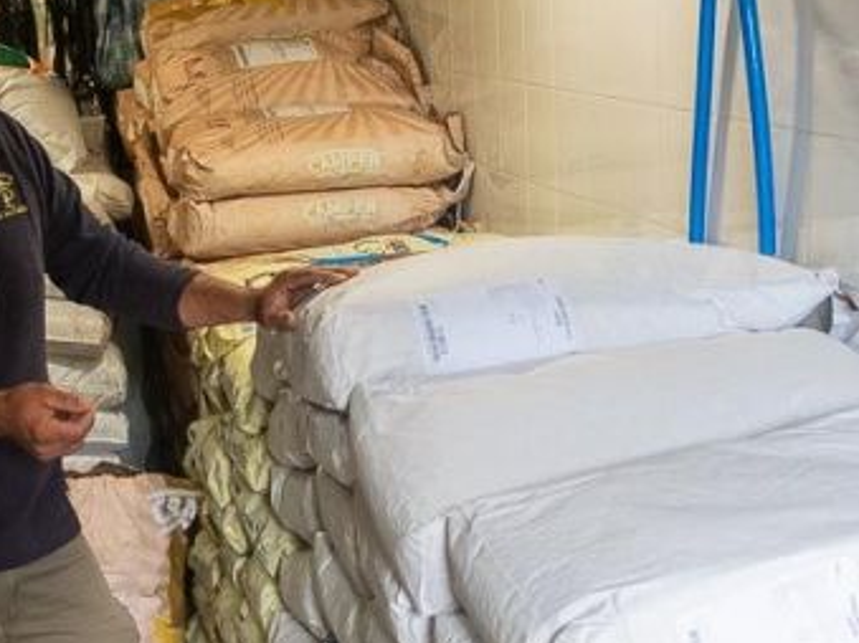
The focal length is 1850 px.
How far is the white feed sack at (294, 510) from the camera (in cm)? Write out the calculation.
Edge pixels: (290, 469), (299, 540)
Actual size ≈ 12.1 cm
Apparent size = √((299 - 290)² + (540 - 469)²) = 72 px
Distance from the camera = focal length · actual size / apparent size = 1850 · 12.1 / 72 = 310.9 cm
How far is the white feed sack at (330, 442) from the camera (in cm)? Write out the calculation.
Edge pixels: (331, 410), (342, 485)
Actual size ≈ 11.4 cm
Apparent size = √((342 - 331)² + (485 - 410)²) = 76 px
Distance from the camera = focal length · actual size / apparent size = 1850 · 11.4 / 76 = 277.5 cm
